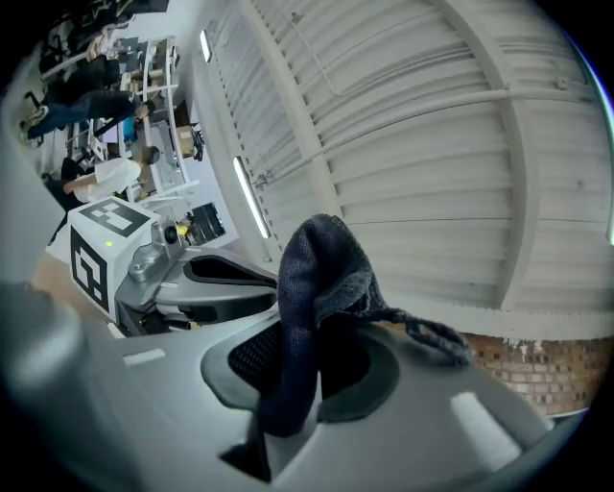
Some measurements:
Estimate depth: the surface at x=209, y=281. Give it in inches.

I'd say 4.3 in.

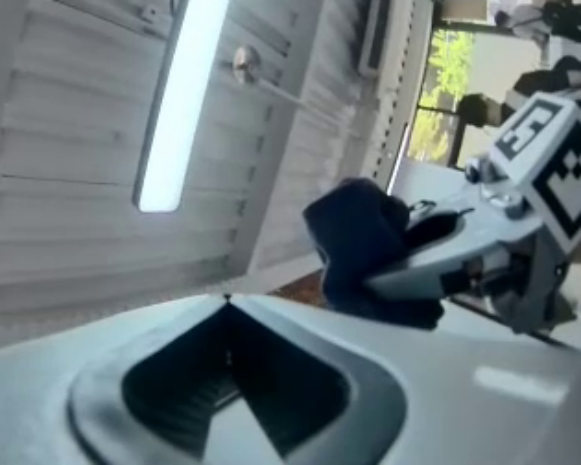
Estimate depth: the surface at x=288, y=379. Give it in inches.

I'd say 3.4 in.

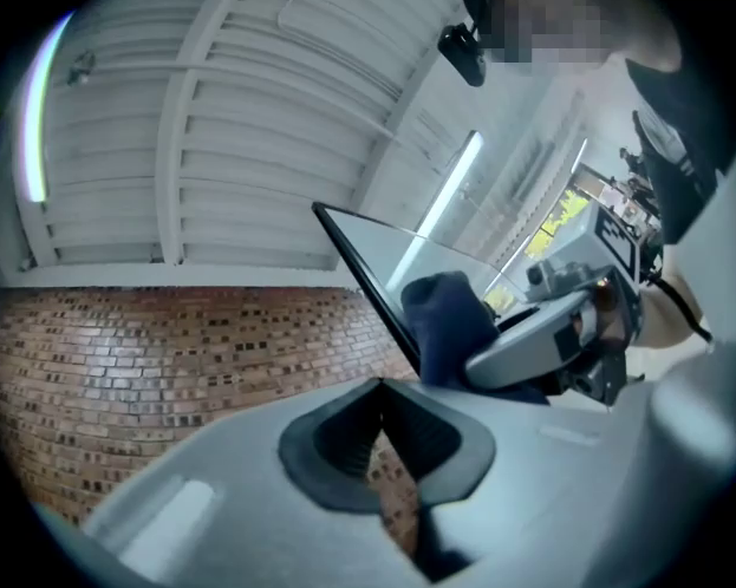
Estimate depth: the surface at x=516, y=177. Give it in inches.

I'd say 86.6 in.

